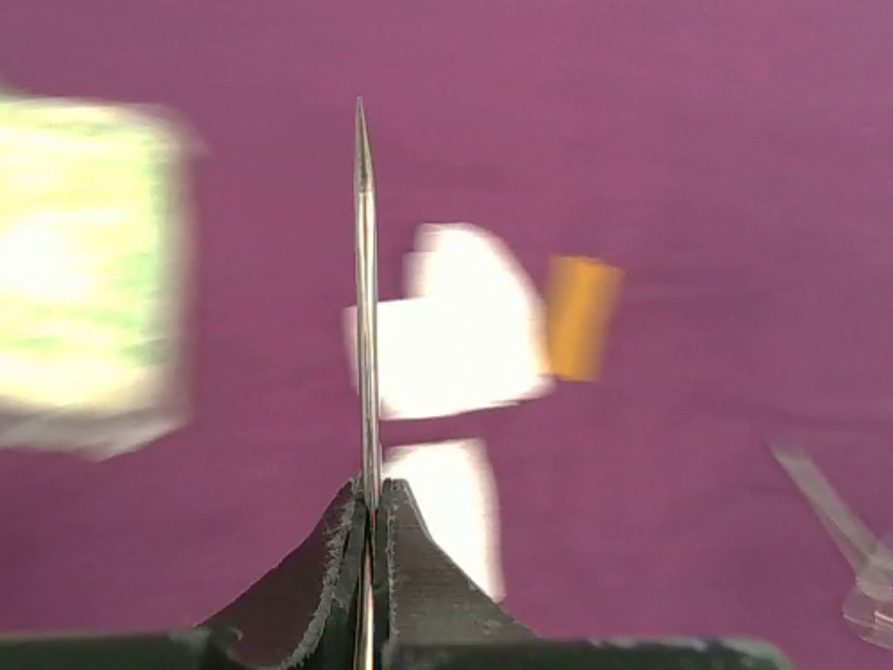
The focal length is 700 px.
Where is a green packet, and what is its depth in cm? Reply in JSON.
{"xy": [27, 329], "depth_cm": 21.9}
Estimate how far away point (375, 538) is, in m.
0.108
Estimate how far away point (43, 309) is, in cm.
22.1
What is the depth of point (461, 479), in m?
0.285
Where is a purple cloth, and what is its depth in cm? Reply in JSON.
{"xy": [722, 117], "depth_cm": 36.8}
